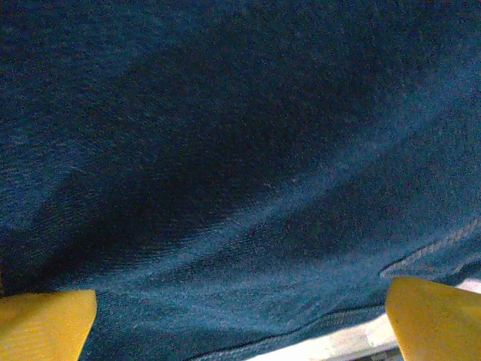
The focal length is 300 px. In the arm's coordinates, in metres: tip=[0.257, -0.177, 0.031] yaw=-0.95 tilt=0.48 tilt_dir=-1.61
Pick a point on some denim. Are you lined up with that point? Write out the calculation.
Denim: at (241, 247)
Spot straight below the gripper: (219, 250)
Offset right in the picture ≈ 0.008 m
Offset up in the picture ≈ -0.004 m
Picture right, in the arm's axes = (cos(yaw), sin(yaw)) = (cos(-0.95), sin(-0.95)) = (0.582, -0.813)
Picture up, in the arm's axes = (-sin(yaw), cos(yaw)) = (0.813, 0.582)
Move = offset right * picture right + offset up * picture up = 0.008 * (0.582, -0.813) + (-0.004) * (0.813, 0.582) = (0.001, -0.009) m
Goal = tip + move = (0.257, -0.177) + (0.001, -0.009) = (0.258, -0.186) m
Length of the move = sqrt(0.001^2 + (-0.009)^2) = 0.009 m
Lined up (within 0.02 m)? 0.009 < 0.02, so yes
